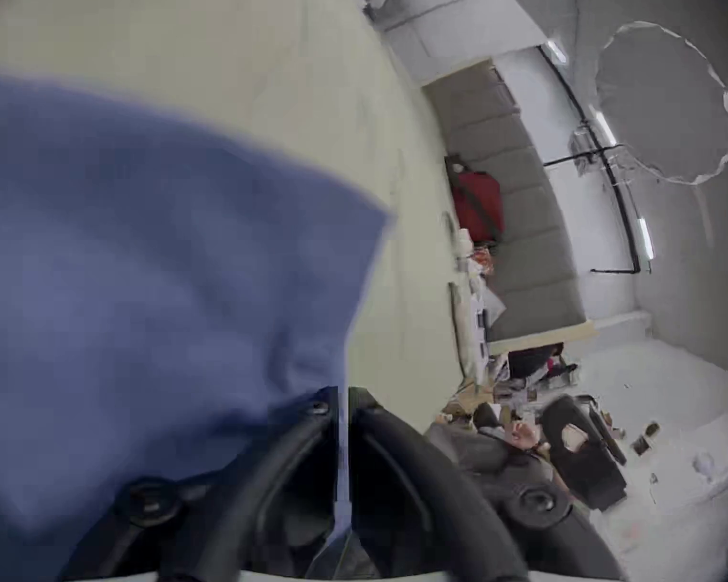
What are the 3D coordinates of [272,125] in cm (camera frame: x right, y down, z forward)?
(-6.7, -12.3, 16.9)

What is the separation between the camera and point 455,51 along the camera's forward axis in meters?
1.821

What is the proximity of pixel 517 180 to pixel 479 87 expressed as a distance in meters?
0.464

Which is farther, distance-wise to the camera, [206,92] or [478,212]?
[478,212]

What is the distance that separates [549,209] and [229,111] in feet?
3.164

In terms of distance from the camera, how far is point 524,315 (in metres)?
0.799

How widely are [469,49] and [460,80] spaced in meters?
1.724

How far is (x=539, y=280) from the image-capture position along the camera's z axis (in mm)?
778

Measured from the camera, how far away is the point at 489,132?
84.1cm

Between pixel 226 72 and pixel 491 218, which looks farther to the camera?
pixel 491 218

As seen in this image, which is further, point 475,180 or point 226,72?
point 475,180

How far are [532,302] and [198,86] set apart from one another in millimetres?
955

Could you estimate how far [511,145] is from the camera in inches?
31.86

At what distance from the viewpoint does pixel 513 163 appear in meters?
0.808

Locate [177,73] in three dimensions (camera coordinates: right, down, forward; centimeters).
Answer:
(-11.5, -13.5, 10.5)

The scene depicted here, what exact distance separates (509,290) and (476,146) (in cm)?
53.4

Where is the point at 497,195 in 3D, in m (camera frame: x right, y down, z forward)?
(0.459, -0.316, 0.821)

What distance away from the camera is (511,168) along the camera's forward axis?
0.812 m

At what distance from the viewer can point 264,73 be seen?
172 millimetres

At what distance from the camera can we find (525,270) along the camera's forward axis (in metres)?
0.800

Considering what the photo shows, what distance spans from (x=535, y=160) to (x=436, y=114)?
45.0 centimetres
